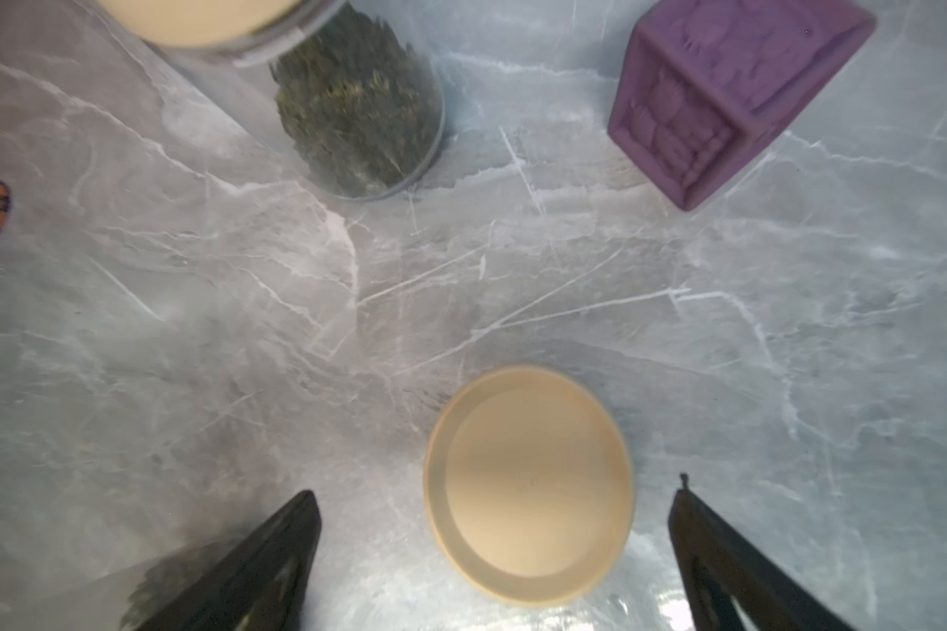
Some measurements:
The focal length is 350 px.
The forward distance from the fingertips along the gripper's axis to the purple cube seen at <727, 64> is 7.9 centimeters.
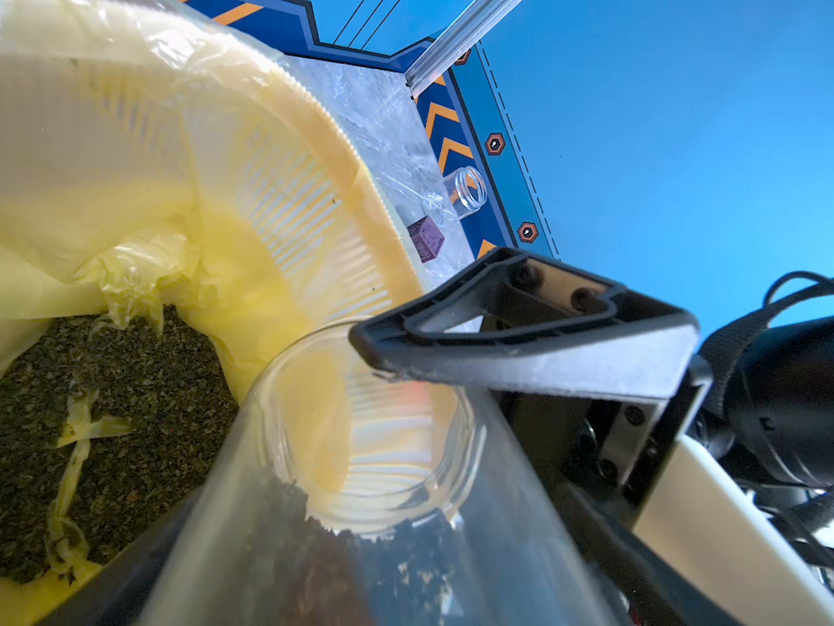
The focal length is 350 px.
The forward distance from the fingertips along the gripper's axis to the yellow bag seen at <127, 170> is 12.2 centimeters.
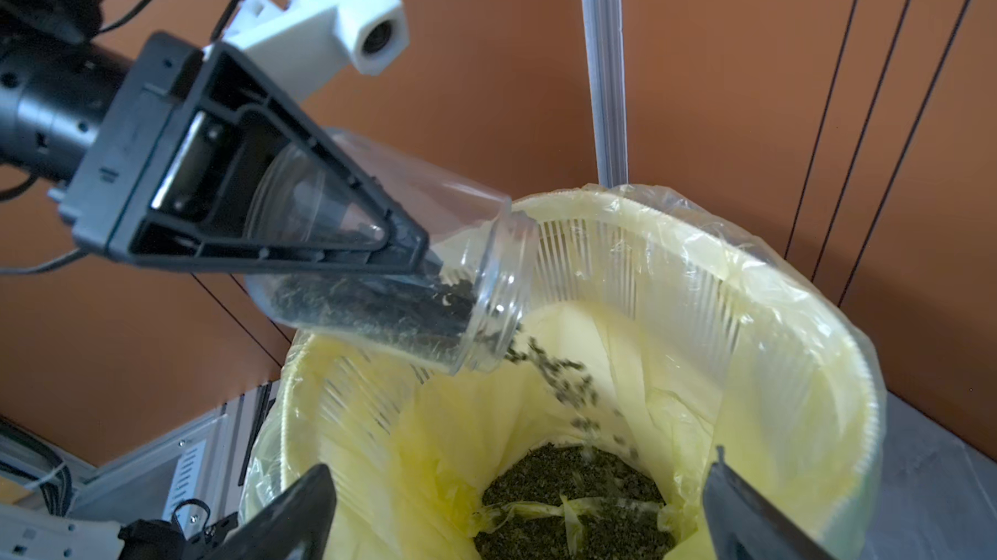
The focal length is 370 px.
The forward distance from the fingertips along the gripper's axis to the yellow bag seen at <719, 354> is 12.5 centimeters.
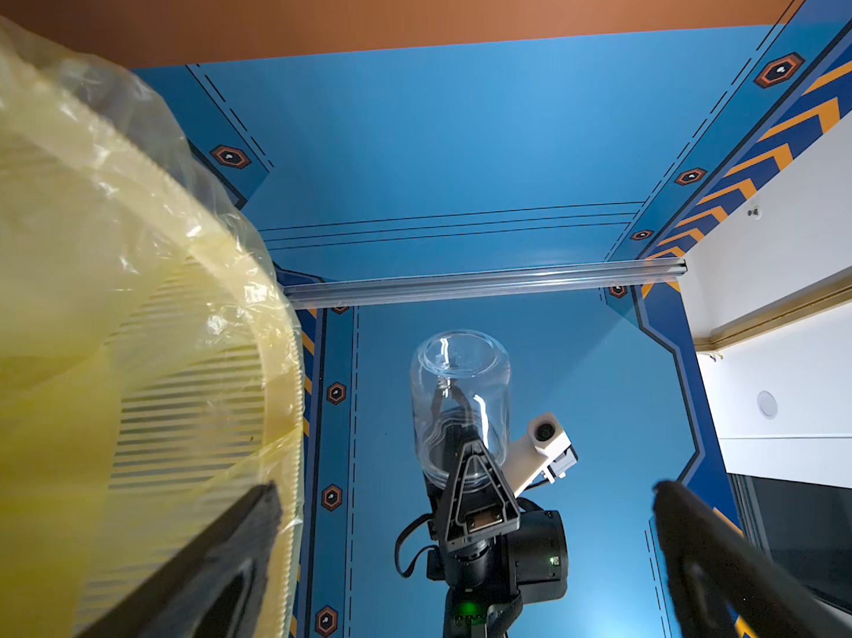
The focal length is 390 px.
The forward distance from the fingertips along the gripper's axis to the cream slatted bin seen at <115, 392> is 10.7 centimeters.
